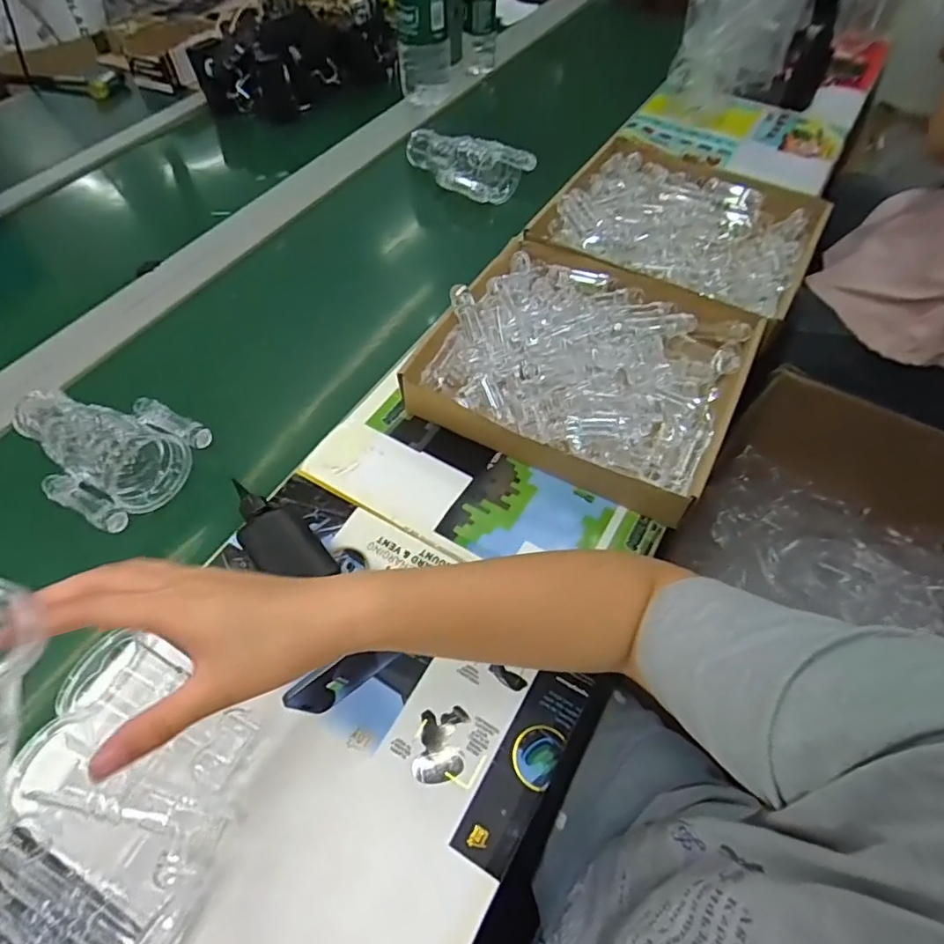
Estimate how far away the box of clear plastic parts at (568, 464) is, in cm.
60.2
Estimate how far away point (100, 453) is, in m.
0.52
